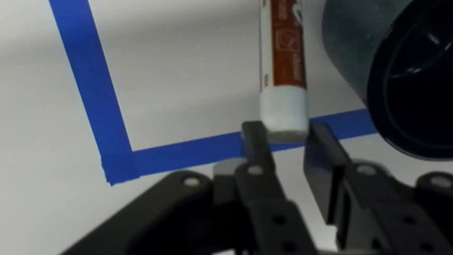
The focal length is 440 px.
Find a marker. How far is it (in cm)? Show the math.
Position in the image: (285, 17)
Opposite edges: (260, 13), (302, 13)
Size in pixels = 302 - 260 = 42 px
Actual size ≈ 1.7 cm
Distance = focal length * actual size / size in pixels = 440 * 1.7 / 42 = 17.8 cm
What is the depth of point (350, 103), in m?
0.323
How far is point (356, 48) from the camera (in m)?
0.231
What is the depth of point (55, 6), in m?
0.276
